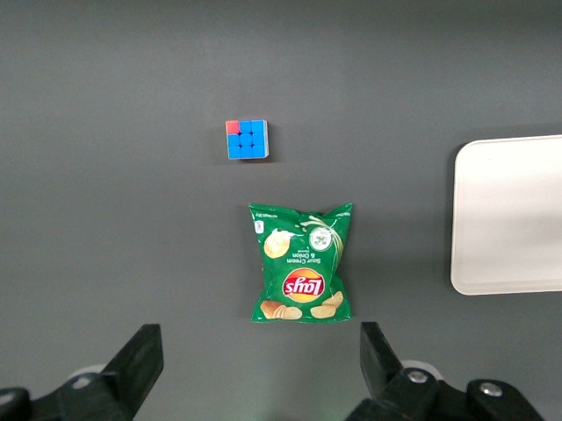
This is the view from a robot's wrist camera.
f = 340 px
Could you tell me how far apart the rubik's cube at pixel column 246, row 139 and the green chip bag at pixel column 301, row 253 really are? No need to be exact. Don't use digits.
one hundred ninety-two millimetres
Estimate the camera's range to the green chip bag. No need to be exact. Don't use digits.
five hundred thirty millimetres
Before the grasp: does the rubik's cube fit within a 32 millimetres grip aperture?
no
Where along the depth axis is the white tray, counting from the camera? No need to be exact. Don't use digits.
five hundred sixty-seven millimetres
